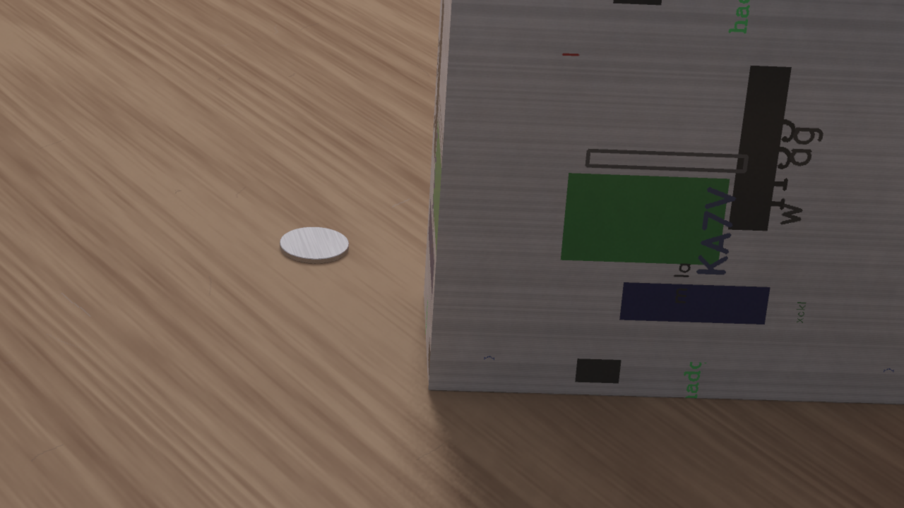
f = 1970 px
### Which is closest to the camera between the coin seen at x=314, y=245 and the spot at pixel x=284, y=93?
the coin seen at x=314, y=245

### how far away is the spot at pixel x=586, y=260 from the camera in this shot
57.7 centimeters

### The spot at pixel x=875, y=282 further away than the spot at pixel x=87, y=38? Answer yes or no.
no

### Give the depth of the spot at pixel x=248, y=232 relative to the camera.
68.2 centimeters

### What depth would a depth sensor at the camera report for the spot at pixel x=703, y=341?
59.1 centimeters

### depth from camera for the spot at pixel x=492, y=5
53.9 centimeters

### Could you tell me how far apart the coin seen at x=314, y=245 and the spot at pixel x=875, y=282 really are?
19.4 centimeters

